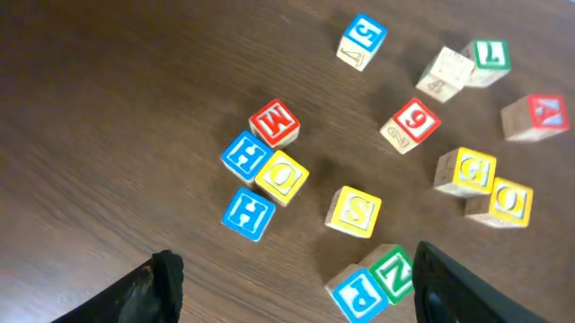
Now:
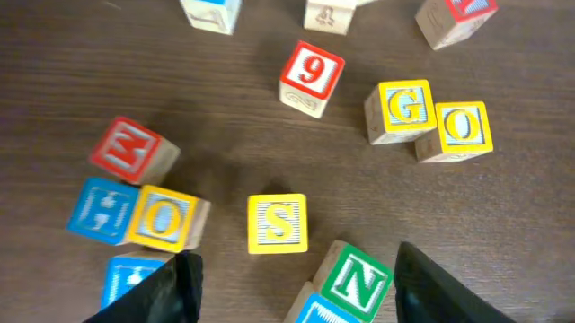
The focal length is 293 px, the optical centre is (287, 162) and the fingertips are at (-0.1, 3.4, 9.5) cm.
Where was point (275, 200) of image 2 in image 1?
[360, 195]
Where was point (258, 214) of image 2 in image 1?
[345, 200]
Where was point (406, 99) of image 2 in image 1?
[476, 165]
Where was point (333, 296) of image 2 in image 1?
[376, 275]
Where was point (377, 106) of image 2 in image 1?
[452, 162]
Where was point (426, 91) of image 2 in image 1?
[492, 165]
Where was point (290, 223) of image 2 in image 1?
[365, 215]
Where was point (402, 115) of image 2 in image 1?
[468, 175]
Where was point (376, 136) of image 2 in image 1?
[441, 183]
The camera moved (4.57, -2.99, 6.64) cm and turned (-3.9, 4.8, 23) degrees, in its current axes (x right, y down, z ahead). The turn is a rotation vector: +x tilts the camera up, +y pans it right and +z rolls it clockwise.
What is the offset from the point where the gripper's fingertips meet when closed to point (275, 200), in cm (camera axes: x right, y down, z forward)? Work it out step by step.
In image 1: (360, 195)
Lens distortion: small
With the camera's turn undone = (360, 195) rotated by (3.9, -4.8, -23) degrees = (338, 149)
Parallax in x = 338 − 275 = 63 px
Pixels from centre = 338 − 287 = 51 px
Depth = (focal length × move right − pixels from centre × move ahead) / parallax = (293 × 4.57 − 51 × 6.64) / 63 = (1339.01 − 338.64) / 63 = 1000.37 / 63 = 15.9 cm
Right of the camera = (x − centre x) × depth / focal length = (275 − 287) × 15.9 / 293 = -0.7 cm
Down from the camera = (y − centre y) × depth / focal length = (200 − 162) × 15.9 / 293 = 2.1 cm
Offset = (right, down, depth) − fingertips = (-0.7, 2.1, 15.9) − (-0.1, 3.4, 9.5) = (-0.6, -1.3, 6.4) cm
Between the fingers? no
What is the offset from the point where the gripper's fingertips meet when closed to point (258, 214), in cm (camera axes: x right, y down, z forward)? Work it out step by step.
In image 1: (345, 200)
Lens distortion: small
With the camera's turn undone = (345, 200) rotated by (3.9, -4.8, -23) degrees = (326, 160)
Parallax in x = 326 − 258 = 68 px
Pixels from centre = 326 − 287 = 39 px
Depth = (focal length × move right − pixels from centre × move ahead) / parallax = (293 × 4.57 − 39 × 6.64) / 68 = (1339.01 − 258.96) / 68 = 1080.05 / 68 = 15.9 cm
Right of the camera = (x − centre x) × depth / focal length = (258 − 287) × 15.9 / 293 = -1.6 cm
Down from the camera = (y − centre y) × depth / focal length = (214 − 162) × 15.9 / 293 = 2.8 cm
Offset = (right, down, depth) − fingertips = (-1.6, 2.8, 15.9) − (-0.1, 3.4, 9.5) = (-1.5, -0.6, 6.4) cm
Between the fingers? no
